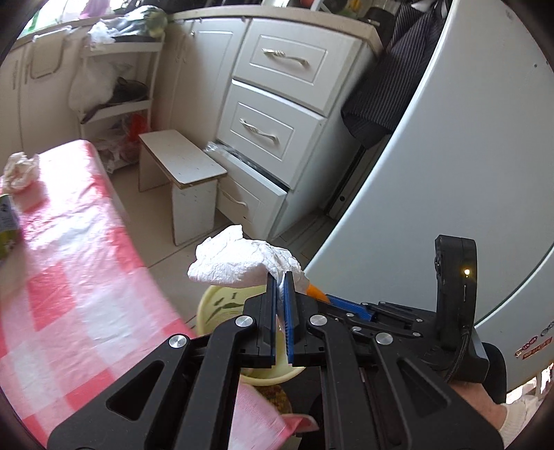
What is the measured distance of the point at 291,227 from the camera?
0.94m

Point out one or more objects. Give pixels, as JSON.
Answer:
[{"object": "crumpled white paper towel", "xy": [235, 257]}]

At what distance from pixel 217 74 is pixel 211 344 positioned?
28.93 inches

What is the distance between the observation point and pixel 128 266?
0.15 metres

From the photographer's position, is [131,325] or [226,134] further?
[226,134]

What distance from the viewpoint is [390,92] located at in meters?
0.38

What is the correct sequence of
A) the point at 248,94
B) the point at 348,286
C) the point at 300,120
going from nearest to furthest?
the point at 348,286 → the point at 300,120 → the point at 248,94

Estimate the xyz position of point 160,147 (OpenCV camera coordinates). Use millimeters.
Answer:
(-383, -254, 599)

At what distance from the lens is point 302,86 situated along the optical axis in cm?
42.8

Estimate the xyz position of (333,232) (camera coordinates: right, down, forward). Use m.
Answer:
(0.107, 0.015, 0.387)

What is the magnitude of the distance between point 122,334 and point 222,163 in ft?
1.96

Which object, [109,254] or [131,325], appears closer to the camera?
[131,325]

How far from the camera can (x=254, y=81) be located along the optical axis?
0.49m

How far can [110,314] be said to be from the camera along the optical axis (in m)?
0.11

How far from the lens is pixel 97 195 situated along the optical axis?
7.25 inches

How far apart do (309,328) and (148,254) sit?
681 millimetres

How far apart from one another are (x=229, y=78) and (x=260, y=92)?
0.455 ft

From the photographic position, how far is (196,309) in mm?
548
